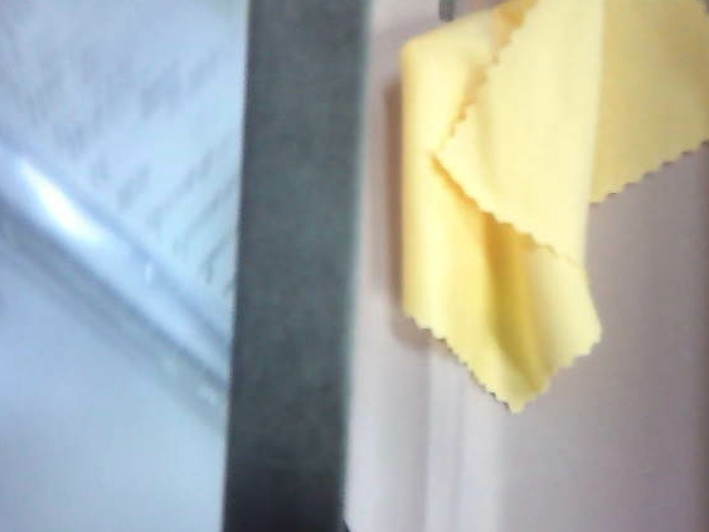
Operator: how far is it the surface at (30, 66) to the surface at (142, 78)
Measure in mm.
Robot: Just about 32 millimetres.
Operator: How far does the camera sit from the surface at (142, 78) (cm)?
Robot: Somewhere near 18.7 centimetres.
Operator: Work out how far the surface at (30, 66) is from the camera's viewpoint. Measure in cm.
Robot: 17.2 centimetres.
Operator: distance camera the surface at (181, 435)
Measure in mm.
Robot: It's roughly 181 millimetres from the lens.
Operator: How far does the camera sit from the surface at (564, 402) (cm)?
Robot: Looks like 15.5 centimetres.
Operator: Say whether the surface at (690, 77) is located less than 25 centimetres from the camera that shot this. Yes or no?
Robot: Yes.
